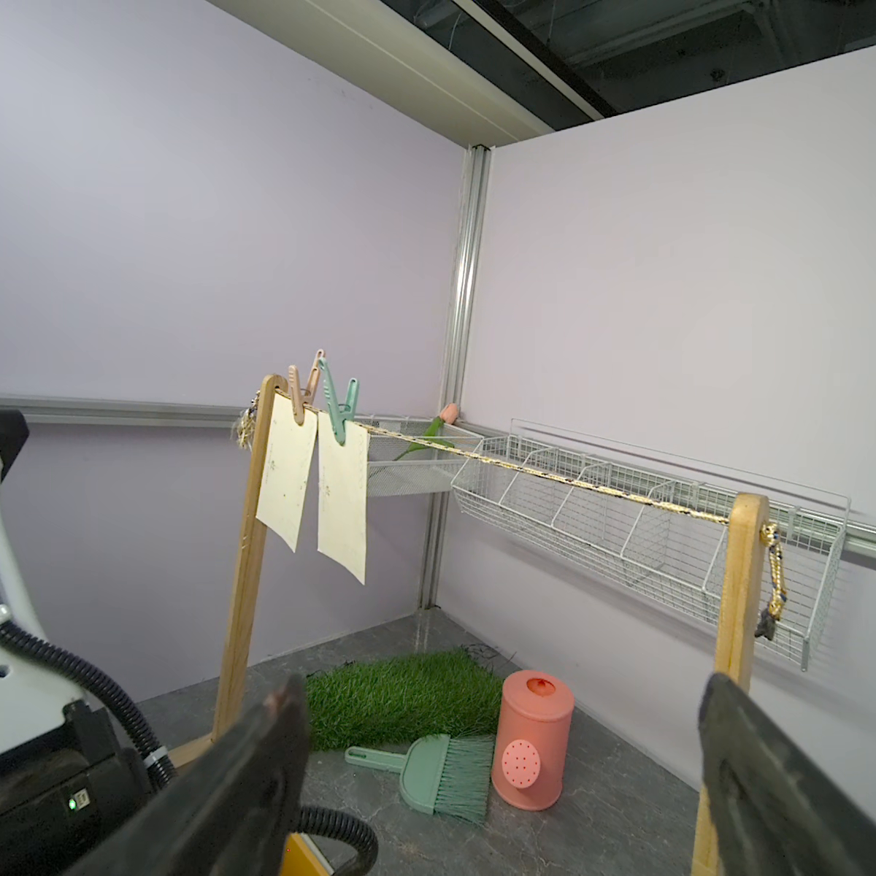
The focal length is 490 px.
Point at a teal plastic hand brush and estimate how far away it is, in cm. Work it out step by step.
Location: (444, 768)
Edge pixels: (349, 763), (490, 780)
Size in pixels = √((490 - 349)² + (780 - 763)²) = 142 px
Real size ≈ 18.6 cm
Depth = focal length × real size / size in pixels = 490 × 18.6 / 142 = 64.2 cm
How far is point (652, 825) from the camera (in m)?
0.621
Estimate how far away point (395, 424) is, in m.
0.986
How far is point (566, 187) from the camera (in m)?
0.904
